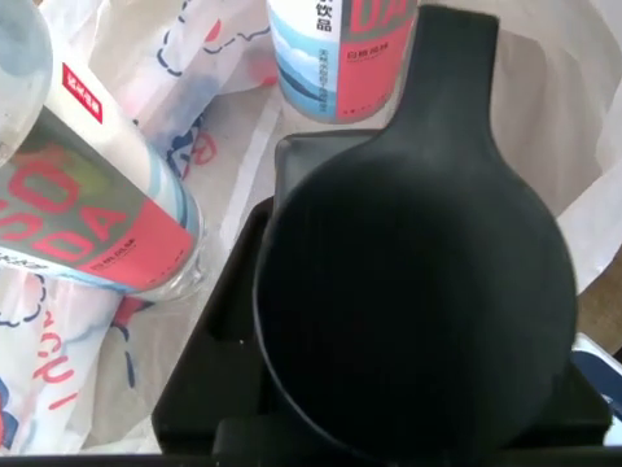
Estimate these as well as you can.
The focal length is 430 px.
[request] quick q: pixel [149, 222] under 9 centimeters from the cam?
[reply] nope
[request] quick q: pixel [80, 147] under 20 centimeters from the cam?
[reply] yep
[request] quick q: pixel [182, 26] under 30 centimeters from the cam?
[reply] yep
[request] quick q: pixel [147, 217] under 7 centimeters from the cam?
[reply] nope
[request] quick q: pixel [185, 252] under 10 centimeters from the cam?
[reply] nope
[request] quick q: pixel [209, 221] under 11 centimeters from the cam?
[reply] nope
